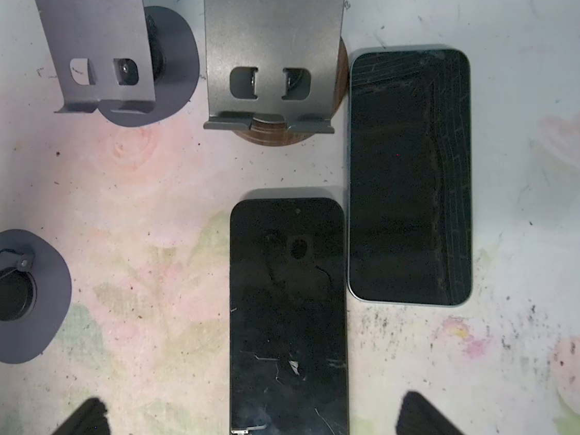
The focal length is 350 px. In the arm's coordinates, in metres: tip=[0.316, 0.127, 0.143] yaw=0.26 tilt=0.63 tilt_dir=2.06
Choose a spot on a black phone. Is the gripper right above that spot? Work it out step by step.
Black phone: pixel (410, 88)
Going straight down, the gripper lands at: (276, 330)
Error right in the picture ≈ 0.086 m
Error up in the picture ≈ 0.140 m
Picture right, in the arm's axes = (cos(yaw), sin(yaw)) = (cos(0.26), sin(0.26)) = (0.966, 0.257)
Picture up, in the arm's axes = (-sin(yaw), cos(yaw)) = (-0.257, 0.966)
Move = error right × picture right + error up × picture up = 0.086 × (0.966, 0.257) + 0.140 × (-0.257, 0.966) = (0.047, 0.157) m
New position = tip + move = (0.316, 0.127) + (0.047, 0.157) = (0.363, 0.284) m
Distance to move = √(0.047² + 0.157²) = 0.164 m
Lined up (within 0.02 m)? 0.164 ≥ 0.02, so no
